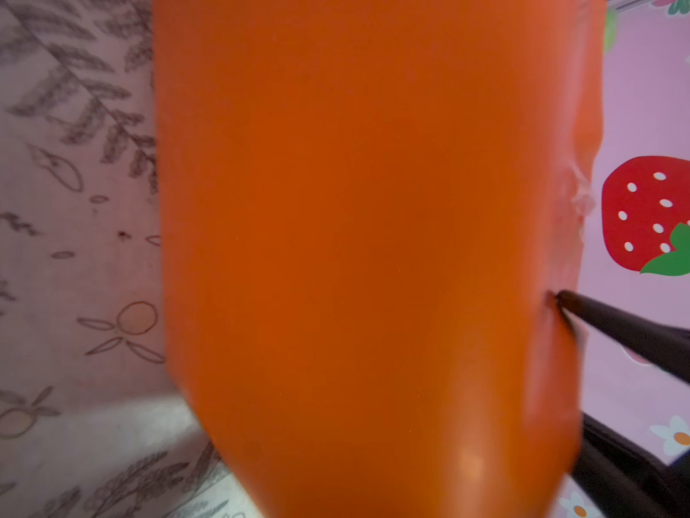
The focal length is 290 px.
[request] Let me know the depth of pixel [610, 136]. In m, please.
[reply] The depth is 0.549 m.
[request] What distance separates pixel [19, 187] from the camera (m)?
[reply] Around 0.054 m.
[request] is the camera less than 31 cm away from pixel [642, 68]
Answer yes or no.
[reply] No.
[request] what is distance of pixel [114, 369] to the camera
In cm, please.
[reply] I'd say 6.6 cm.
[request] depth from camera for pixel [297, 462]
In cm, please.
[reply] Roughly 5.8 cm.
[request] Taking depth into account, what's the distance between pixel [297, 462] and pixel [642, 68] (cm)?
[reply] About 76.8 cm apart.
